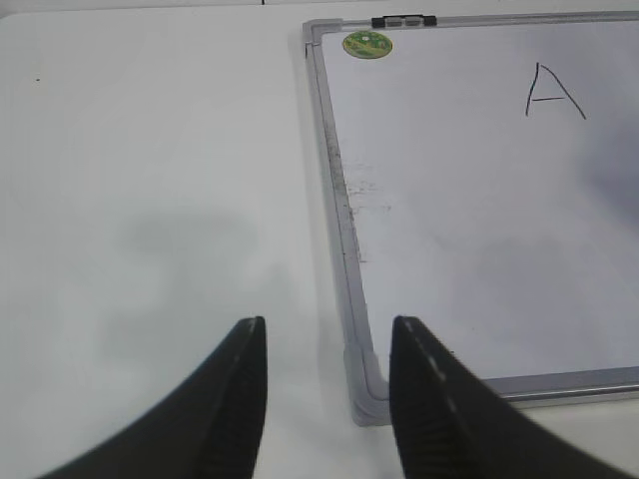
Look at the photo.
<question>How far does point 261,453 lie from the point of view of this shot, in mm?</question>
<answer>I'd say 291mm.</answer>
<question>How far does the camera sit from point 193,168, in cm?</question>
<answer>It's about 43.4cm away.</answer>
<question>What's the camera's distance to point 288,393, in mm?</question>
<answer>I'd estimate 312mm.</answer>
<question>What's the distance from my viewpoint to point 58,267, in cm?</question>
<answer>It's roughly 36.9cm from the lens.</answer>
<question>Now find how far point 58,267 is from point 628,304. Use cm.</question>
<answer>approx 41.1cm</answer>
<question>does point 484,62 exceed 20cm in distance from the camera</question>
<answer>Yes.</answer>
